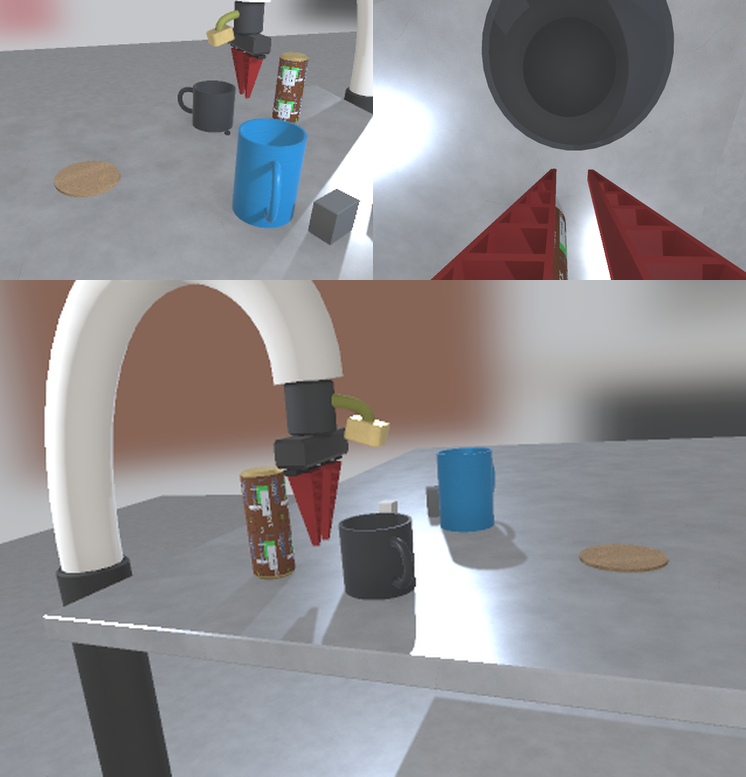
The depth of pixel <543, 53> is 143 millimeters.
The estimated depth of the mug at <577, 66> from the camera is 146 millimeters.
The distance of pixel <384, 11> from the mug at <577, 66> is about 152 millimeters.
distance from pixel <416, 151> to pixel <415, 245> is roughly 120 millimeters
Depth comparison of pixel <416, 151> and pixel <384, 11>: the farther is pixel <416, 151>.
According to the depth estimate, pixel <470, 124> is 165 millimeters from the camera.
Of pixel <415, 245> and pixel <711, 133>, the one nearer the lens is pixel <711, 133>.
